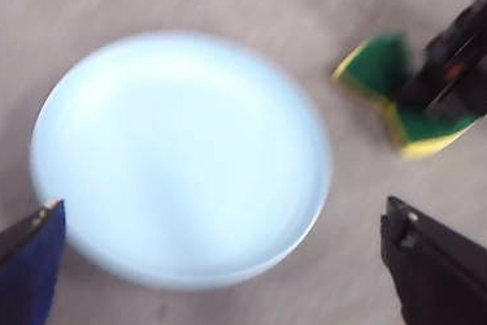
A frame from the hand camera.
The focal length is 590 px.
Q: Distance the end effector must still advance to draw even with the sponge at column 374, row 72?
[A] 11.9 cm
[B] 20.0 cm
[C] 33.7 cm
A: [C] 33.7 cm
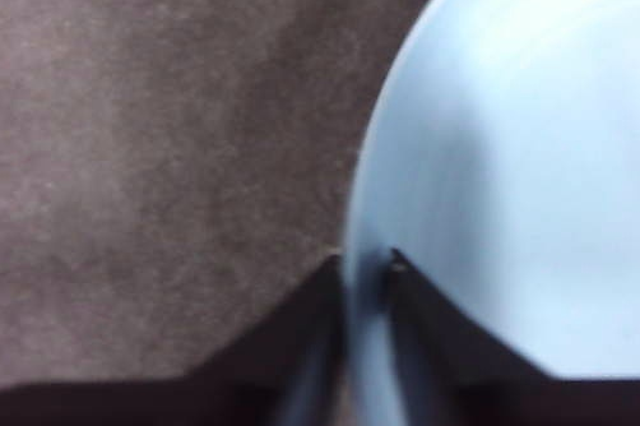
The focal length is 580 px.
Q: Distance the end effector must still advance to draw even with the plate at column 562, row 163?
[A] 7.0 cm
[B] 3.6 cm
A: [B] 3.6 cm
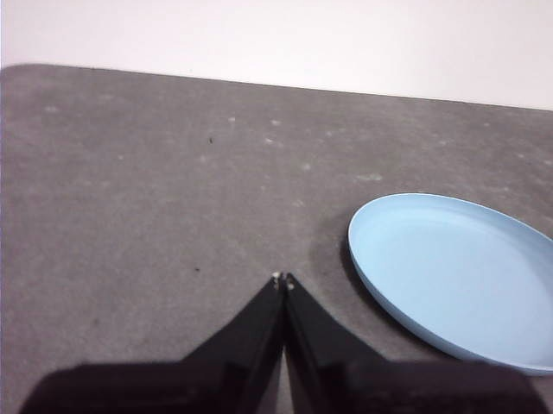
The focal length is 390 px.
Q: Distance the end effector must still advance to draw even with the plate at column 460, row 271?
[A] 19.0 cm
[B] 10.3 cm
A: [A] 19.0 cm
